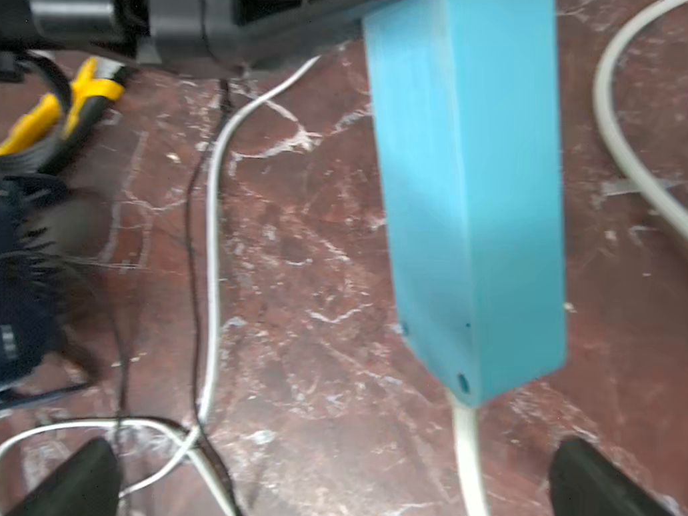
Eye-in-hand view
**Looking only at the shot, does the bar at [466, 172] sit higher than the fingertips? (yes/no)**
yes

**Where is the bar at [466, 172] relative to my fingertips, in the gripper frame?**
right 3.2 centimeters, then up 4.6 centimeters, then forward 3.8 centimeters

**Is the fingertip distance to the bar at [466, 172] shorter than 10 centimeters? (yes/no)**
yes

